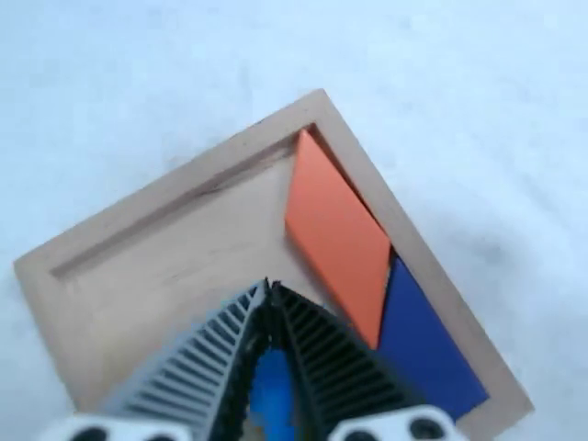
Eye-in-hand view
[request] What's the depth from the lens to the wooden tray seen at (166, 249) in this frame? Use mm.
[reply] 145 millimetres
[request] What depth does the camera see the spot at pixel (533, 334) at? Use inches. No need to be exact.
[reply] 5 inches
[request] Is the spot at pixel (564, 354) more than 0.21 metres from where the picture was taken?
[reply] no
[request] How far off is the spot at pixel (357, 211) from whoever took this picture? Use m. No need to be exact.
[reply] 0.14 metres
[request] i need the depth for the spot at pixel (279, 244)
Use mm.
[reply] 143 millimetres
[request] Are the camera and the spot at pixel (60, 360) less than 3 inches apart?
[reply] no
